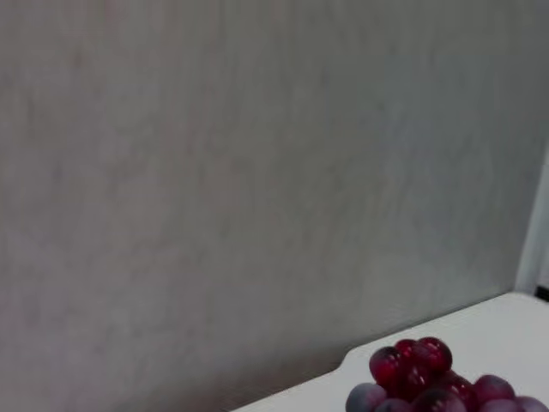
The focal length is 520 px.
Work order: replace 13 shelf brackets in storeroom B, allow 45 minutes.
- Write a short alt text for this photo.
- Dark red grapes on a white surface by a grey wall
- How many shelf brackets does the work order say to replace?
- 13 shelf brackets
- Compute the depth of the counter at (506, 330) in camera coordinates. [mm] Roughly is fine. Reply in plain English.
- It's 734 mm away.
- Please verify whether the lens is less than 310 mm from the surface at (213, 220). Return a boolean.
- False
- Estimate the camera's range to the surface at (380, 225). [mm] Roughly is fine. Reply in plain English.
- Looks like 609 mm.
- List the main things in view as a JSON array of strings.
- ["dark red grapes", "white surface", "grey wall"]
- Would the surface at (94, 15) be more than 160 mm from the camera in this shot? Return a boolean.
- True
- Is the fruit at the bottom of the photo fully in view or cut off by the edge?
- It is cut off by the bottom edge of the photo.
